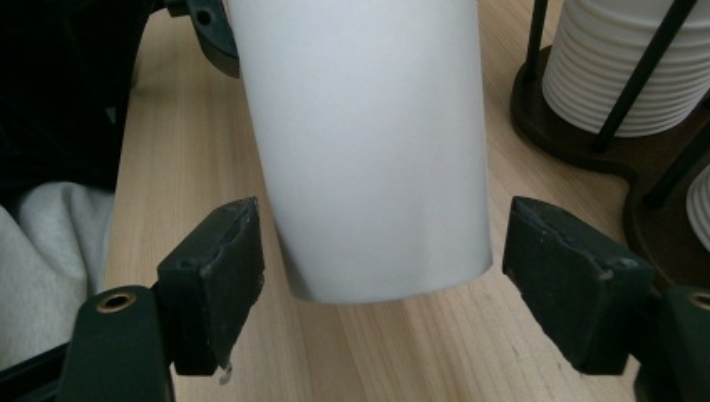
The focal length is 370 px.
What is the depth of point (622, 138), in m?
0.192
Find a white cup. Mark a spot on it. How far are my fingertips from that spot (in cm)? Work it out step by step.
Where the fingertips would meet: at (383, 222), depth ≈ 11.2 cm
White cup: at (360, 69), depth ≈ 8.8 cm
Forward = object depth − fingertip depth = 8.8 − 11.2 = -2.4 cm
Right of the fingertips ≈ -0.7 cm
Down from the fingertips ≈ -3.8 cm
Total distance = √(forward² + right² + down²) = √((-2.4)² + (-0.7)² + (-3.8)²) = 4.5 cm
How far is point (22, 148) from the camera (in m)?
0.275
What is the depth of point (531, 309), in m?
0.087
